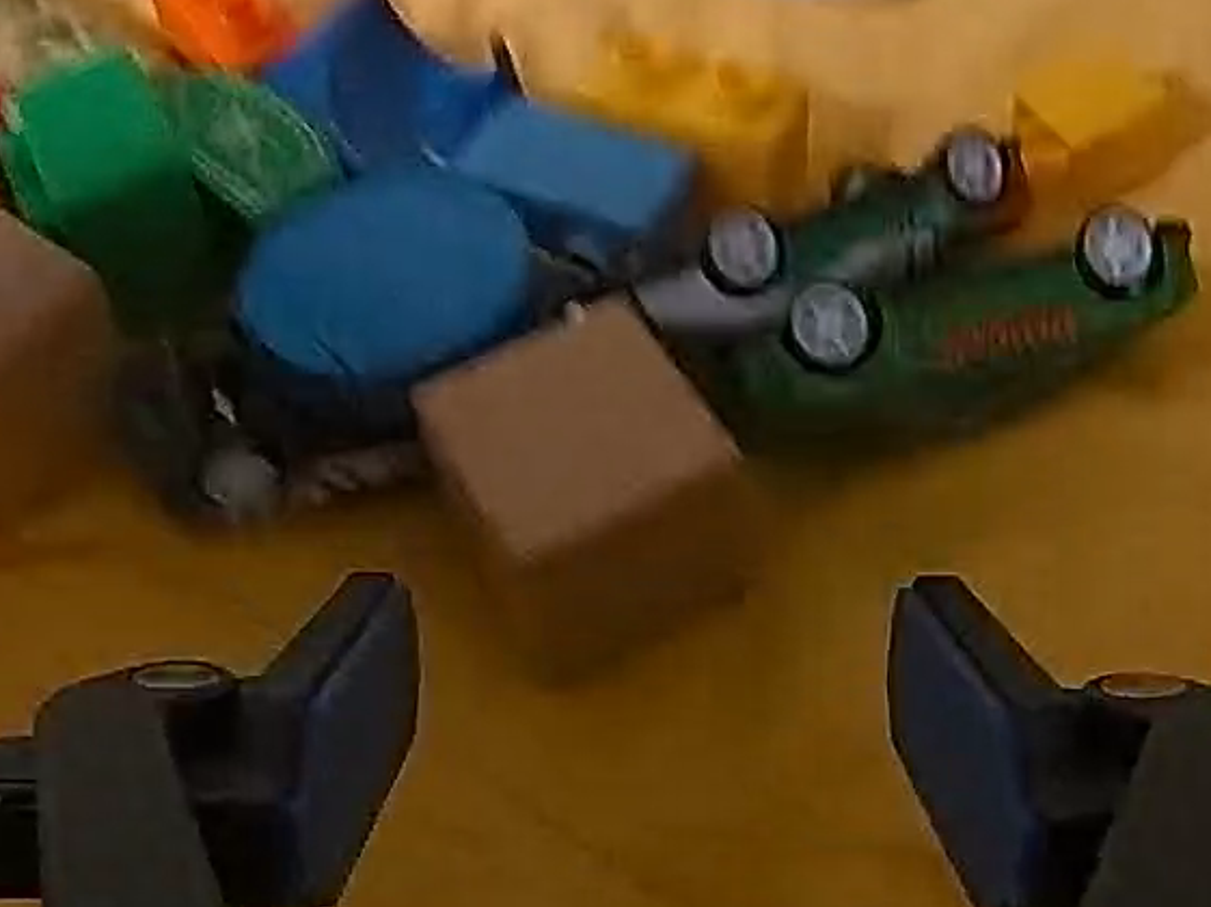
Input: Quick check: width of the brown cube near (609,504), in centimetres?
Output: 2.8 centimetres
Input: Looking at this photo, what's the depth of the brown cube near (609,504), in centimetres?
Output: 16.4 centimetres
